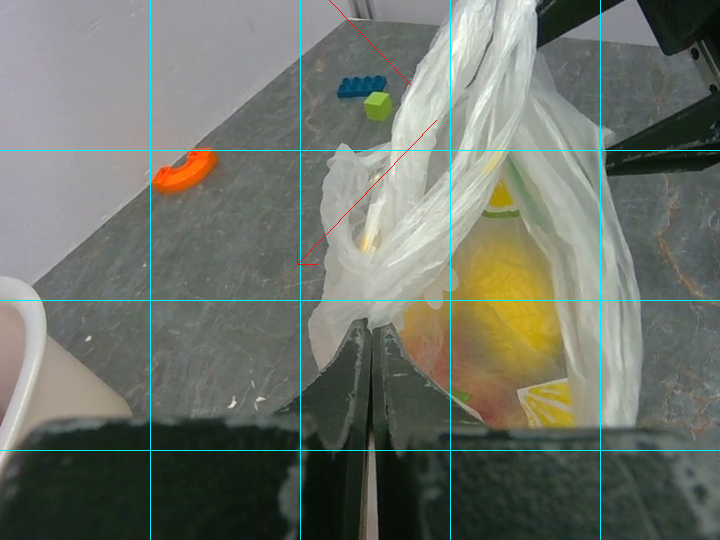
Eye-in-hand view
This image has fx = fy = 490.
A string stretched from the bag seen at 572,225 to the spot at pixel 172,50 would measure 61.6 centimeters.
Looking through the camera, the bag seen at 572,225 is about 18.3 centimeters away.
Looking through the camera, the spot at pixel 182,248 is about 56.2 centimeters away.
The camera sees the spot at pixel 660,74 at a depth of 53.0 centimeters.
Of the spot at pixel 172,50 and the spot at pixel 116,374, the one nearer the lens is the spot at pixel 116,374.
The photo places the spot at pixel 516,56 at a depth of 15.8 centimeters.
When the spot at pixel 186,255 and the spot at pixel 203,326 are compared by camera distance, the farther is the spot at pixel 186,255.
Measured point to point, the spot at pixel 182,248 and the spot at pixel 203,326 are 12.5 centimeters apart.
